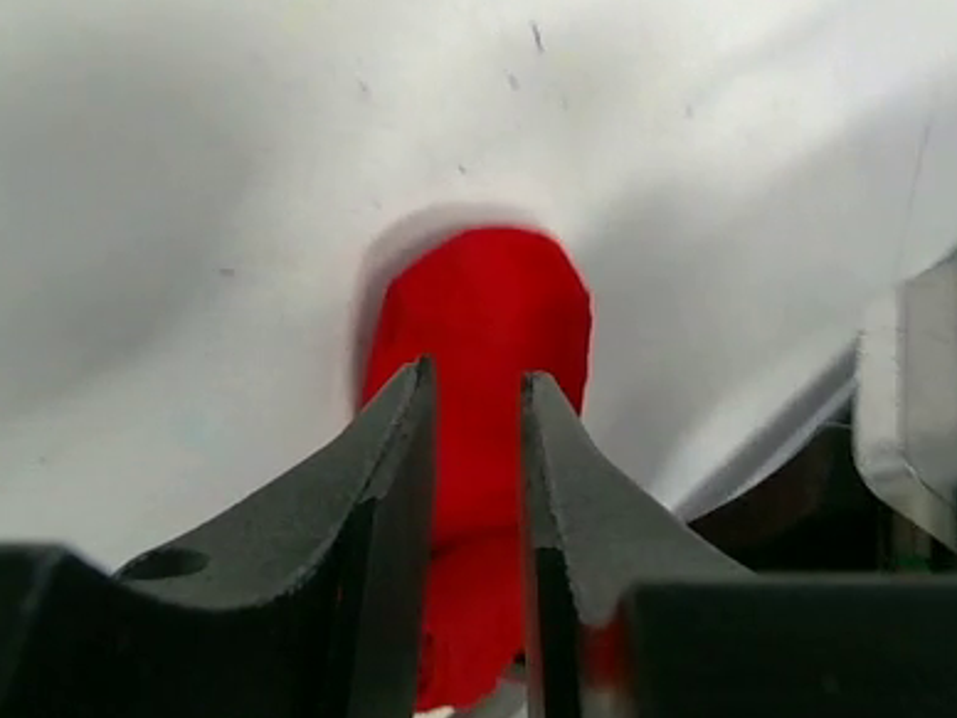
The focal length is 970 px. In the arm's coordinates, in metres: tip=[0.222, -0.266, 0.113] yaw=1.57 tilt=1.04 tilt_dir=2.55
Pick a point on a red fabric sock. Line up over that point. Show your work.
Red fabric sock: at (496, 304)
Spot straight below the gripper: (187, 321)
Gap right in the image ≈ 0.087 m
Gap up in the image ≈ -0.001 m
Image right, in the arm's axes = (cos(yaw), sin(yaw)) = (cos(1.57), sin(1.57)) = (0.001, 1.000)
Image up, in the arm's axes = (-sin(yaw), cos(yaw)) = (-1.000, 0.001)
Move = gap right × image right + gap up × image up = 0.087 × (0.001, 1.000) + (-0.001) × (-1.000, 0.001) = (0.001, 0.087) m
Target = tip + move = (0.222, -0.266) + (0.001, 0.087) = (0.223, -0.179) m
Distance to move = √(0.001² + 0.087²) = 0.087 m
Lined up to begin with (within 0.02 m)? 0.087 ≥ 0.02, so no
